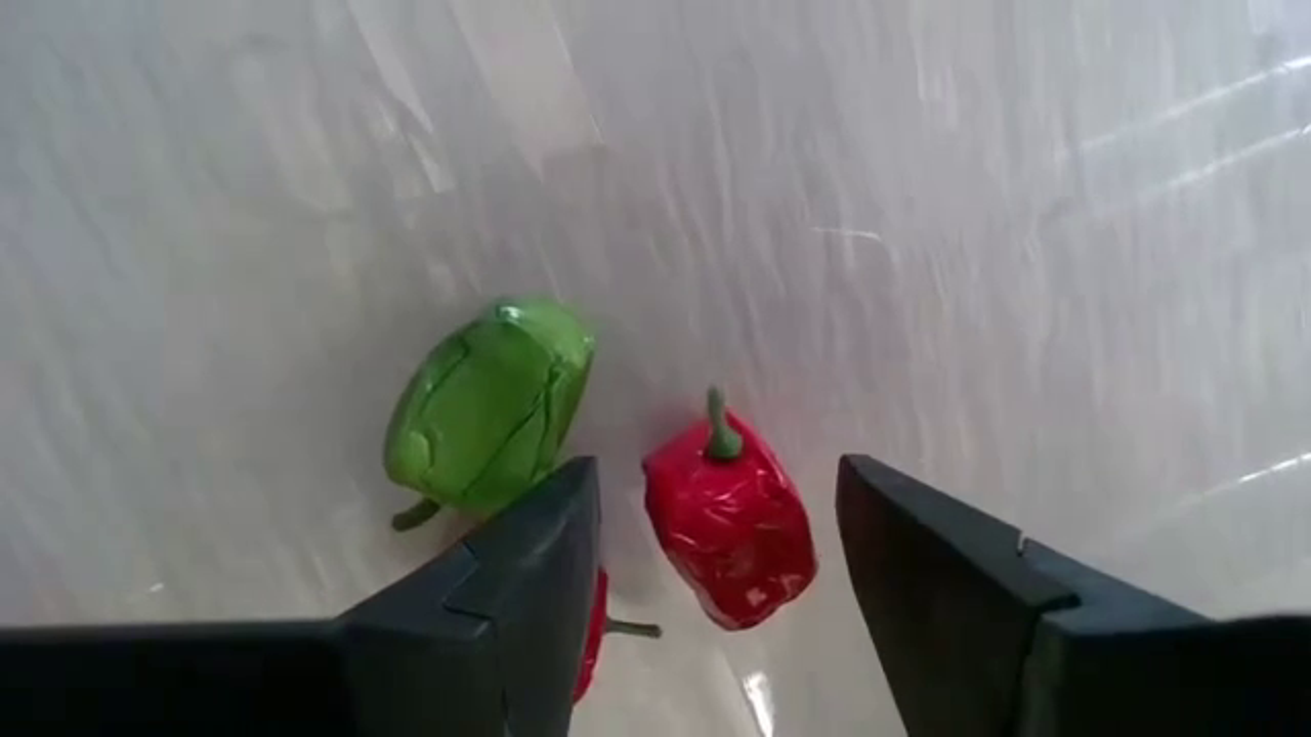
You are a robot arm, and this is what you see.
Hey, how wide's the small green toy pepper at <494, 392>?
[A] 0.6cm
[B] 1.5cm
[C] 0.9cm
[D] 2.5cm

D

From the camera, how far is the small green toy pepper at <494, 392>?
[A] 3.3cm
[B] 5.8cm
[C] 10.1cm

C

